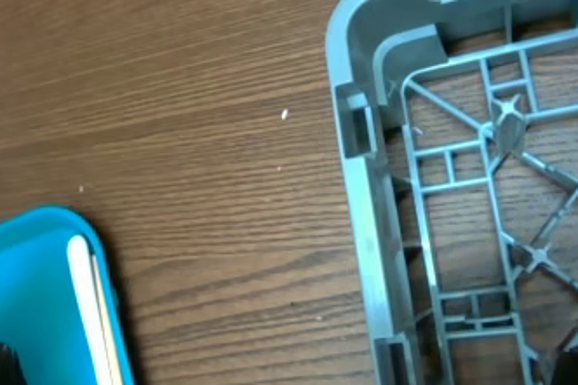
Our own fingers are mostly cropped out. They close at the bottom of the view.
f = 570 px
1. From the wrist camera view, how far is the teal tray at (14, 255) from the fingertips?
14.0 inches
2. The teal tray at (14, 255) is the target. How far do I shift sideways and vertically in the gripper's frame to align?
7.6 inches to the left / 5.8 inches down
